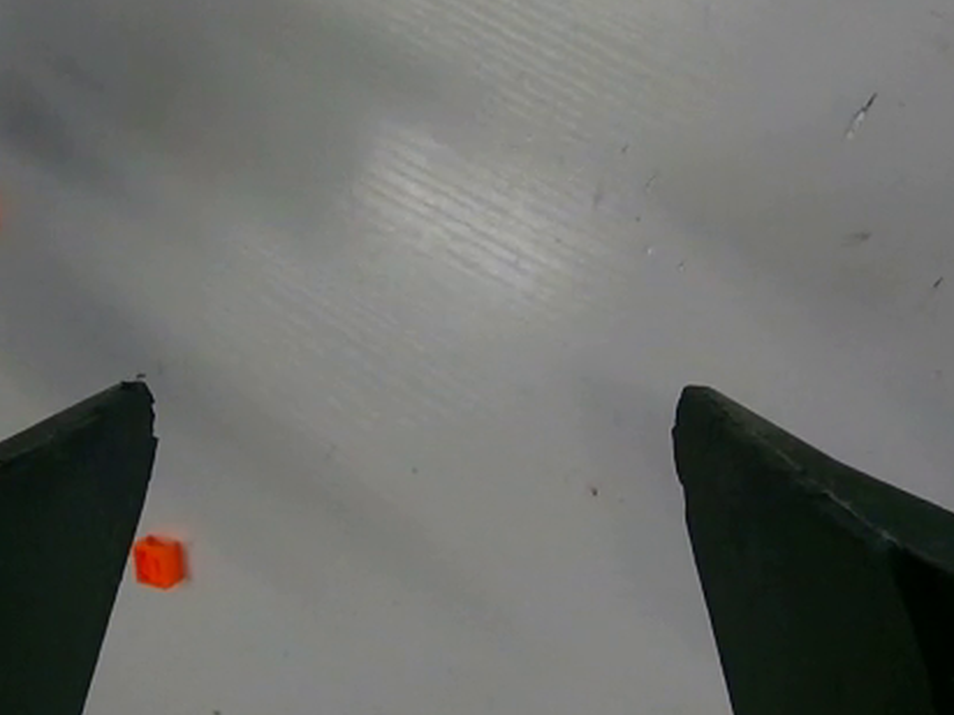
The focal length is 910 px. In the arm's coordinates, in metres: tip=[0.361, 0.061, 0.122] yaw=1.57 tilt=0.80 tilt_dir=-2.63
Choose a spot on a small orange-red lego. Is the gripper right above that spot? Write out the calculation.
Small orange-red lego: pixel (158, 556)
Going straight down, the gripper lands at: (611, 287)
Offset right in the image: about -0.168 m
Offset up in the image: about -0.117 m
Image right, in the arm's axes = (cos(yaw), sin(yaw)) = (cos(1.57), sin(1.57)) = (0.001, 1.000)
Image up, in the arm's axes = (-sin(yaw), cos(yaw)) = (-1.000, 0.001)
Move = offset right * image right + offset up * image up = -0.168 * (0.001, 1.000) + (-0.117) * (-1.000, 0.001) = (0.117, -0.168) m
Goal = tip + move = (0.361, 0.061) + (0.117, -0.168) = (0.478, -0.107) m
Length of the move = sqrt(0.117^2 + (-0.168)^2) = 0.205 m
Lined up (within 0.02 m)? 0.205 >= 0.02, so no
